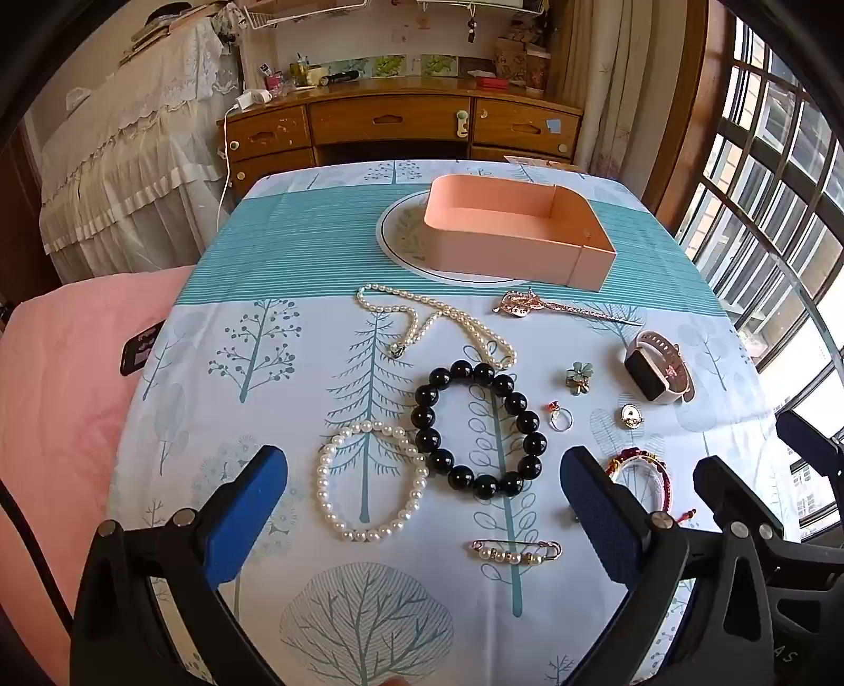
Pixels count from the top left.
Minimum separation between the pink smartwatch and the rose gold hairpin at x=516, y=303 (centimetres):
2.0
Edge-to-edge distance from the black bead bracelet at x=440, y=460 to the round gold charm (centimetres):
7.1
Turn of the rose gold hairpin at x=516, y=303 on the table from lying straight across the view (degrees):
1
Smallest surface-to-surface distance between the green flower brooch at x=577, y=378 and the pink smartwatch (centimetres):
3.9
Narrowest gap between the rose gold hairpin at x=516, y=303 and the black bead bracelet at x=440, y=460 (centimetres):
6.3
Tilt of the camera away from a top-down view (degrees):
37
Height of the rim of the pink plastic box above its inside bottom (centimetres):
4.6
